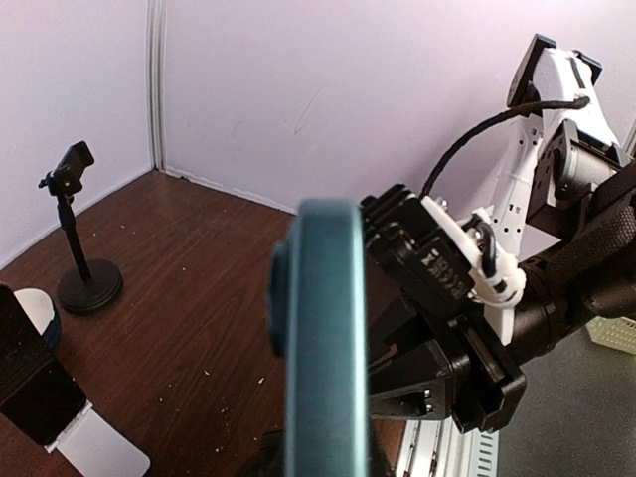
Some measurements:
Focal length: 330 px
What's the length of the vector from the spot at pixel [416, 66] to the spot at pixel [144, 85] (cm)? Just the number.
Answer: 62.0
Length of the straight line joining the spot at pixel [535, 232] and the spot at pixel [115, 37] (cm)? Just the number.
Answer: 97.5
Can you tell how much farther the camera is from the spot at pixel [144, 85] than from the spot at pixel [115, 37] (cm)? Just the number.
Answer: 14.1
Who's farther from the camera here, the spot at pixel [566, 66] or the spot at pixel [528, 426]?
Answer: spot at pixel [528, 426]
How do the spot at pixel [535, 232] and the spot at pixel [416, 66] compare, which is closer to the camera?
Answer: spot at pixel [416, 66]
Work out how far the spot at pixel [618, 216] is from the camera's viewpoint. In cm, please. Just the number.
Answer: 11.0
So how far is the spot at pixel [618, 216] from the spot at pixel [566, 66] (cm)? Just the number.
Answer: 25.5
